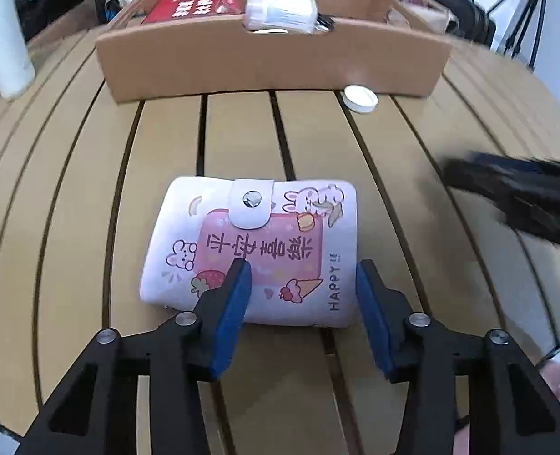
<question>Give me the depth of the red box near [195, 7]. In inches, please. Return JSON.</question>
<answer>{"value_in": 9.7}</answer>
<question>Distance from camera to the white bottle near [281, 11]: does it exceed 4.9 in? Return JSON.</question>
<answer>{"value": true}</answer>
<question>Who is nearer to the camera, the cardboard tray near [268, 55] or the pink-and-white cartoon wallet near [254, 250]? Return JSON.</question>
<answer>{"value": "pink-and-white cartoon wallet"}</answer>
<question>Give the 3D distance separating the cardboard tray near [268, 55] and the white cap near [360, 98]. In inches, please. Return JSON.</question>
<answer>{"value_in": 3.4}</answer>
<question>Compare the white cap near [360, 98] with pixel [359, 296]: which one is closer to the camera? Return JSON.</question>
<answer>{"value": "pixel [359, 296]"}</answer>
<question>Note to self: check how much farther pixel [467, 123] is from the camera than pixel [421, 260]. In inches, please. Return JSON.</question>
<answer>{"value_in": 3.1}</answer>
<question>the depth at pixel [353, 337]? In inches, please. Return JSON.</question>
<answer>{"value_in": 5.2}</answer>
